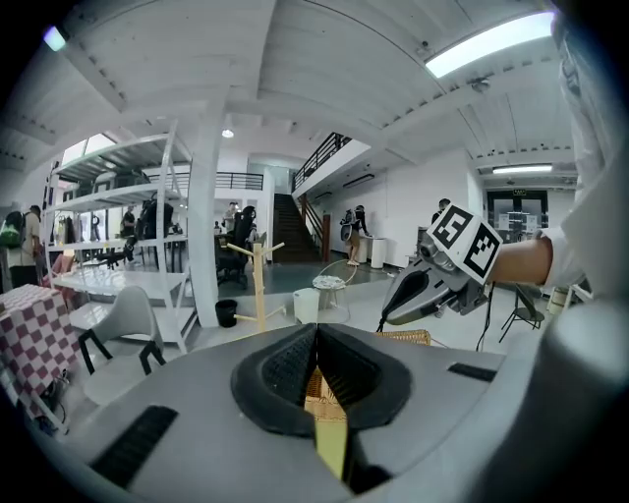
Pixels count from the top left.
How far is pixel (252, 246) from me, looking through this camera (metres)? 2.260 metres.
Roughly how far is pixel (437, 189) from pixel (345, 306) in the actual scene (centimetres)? 283.9 centimetres.
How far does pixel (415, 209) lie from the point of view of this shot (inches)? 111.0 inches.
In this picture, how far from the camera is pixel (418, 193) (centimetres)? 271.3 centimetres.
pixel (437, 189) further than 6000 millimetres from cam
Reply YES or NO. NO.
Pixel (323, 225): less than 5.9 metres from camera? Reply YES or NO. YES.
